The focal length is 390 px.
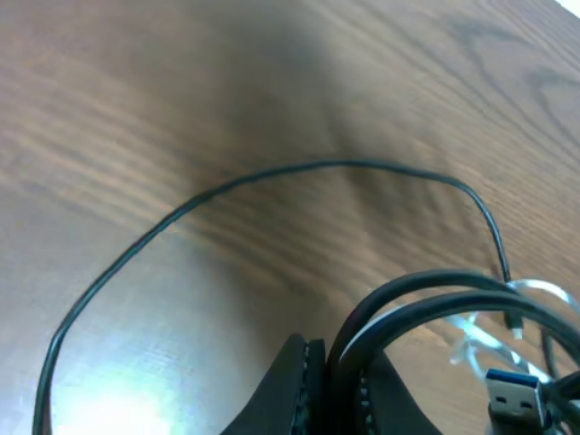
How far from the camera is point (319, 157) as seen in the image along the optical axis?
0.274 metres

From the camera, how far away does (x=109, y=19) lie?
251 millimetres

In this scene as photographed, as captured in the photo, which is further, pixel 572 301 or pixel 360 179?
pixel 572 301

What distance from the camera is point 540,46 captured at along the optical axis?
0.343 metres

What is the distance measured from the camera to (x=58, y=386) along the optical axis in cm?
22.1

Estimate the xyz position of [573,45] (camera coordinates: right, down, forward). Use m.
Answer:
(0.278, -0.170, 0.355)

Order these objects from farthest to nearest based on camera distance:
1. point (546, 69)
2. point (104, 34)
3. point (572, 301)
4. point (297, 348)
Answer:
point (546, 69) → point (572, 301) → point (104, 34) → point (297, 348)

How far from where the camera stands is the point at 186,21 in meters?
0.263

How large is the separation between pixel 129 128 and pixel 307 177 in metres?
0.113

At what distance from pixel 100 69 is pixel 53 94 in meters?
0.030

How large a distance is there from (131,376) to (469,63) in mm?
339

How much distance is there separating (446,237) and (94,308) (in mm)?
239

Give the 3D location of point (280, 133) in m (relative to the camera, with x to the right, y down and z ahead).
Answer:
(-0.005, -0.057, 0.269)

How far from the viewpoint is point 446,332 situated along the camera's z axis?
281 mm

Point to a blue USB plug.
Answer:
[512, 393]

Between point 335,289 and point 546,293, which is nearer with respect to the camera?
point 335,289

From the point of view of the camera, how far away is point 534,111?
1.086 ft

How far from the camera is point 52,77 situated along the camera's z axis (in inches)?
9.43
